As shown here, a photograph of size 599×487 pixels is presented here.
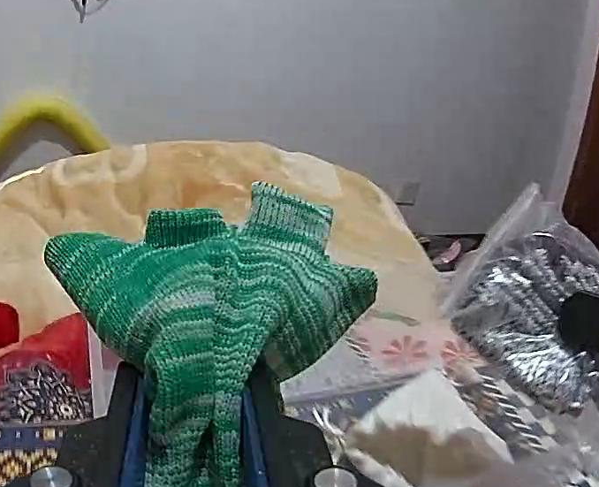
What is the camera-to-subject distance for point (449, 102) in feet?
6.293

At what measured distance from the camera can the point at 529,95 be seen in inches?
81.41

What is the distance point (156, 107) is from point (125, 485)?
1.550 meters

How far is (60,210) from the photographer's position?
2.394ft

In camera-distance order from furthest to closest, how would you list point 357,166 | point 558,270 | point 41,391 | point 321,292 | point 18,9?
1. point 357,166
2. point 18,9
3. point 41,391
4. point 558,270
5. point 321,292

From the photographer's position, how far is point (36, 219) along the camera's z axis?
0.711 m

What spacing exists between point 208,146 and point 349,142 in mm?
1022

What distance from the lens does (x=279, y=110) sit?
5.493 ft

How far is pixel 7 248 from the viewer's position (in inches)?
25.38

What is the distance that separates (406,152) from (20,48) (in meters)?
1.338

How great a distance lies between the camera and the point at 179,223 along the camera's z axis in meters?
0.133

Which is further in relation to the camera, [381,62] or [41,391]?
[381,62]

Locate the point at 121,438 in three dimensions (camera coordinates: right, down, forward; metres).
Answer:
(-0.029, 0.034, 0.085)

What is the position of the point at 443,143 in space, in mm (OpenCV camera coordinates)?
(555, -370, 1988)

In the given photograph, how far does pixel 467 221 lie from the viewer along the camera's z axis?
7.300 ft

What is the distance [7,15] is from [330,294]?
1.481m

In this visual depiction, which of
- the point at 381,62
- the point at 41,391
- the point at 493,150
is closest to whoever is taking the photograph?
the point at 41,391

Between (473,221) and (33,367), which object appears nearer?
(33,367)

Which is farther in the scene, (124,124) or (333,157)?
(333,157)

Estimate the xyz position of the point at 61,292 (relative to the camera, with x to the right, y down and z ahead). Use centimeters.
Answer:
(-28.6, 6.1, 61.0)

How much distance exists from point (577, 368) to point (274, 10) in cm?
154.1

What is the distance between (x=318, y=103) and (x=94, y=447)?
1706mm

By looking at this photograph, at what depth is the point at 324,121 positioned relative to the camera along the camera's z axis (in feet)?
5.753
